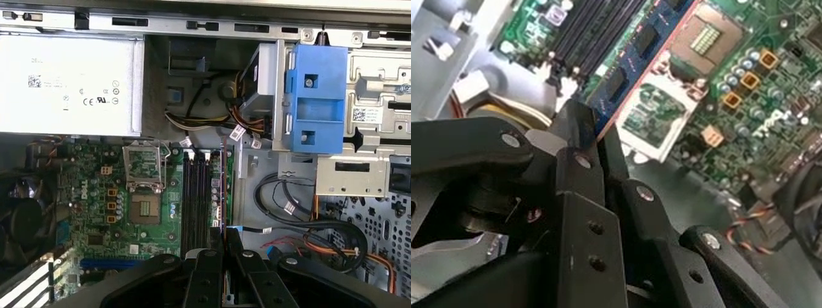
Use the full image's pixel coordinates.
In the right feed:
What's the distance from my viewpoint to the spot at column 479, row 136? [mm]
104mm.
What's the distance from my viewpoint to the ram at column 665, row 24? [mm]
141mm.
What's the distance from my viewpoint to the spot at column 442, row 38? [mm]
295mm.
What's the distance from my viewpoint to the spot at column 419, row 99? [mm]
223mm.
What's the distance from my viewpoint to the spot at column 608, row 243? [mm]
90mm.
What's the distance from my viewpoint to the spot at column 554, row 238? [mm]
89mm.
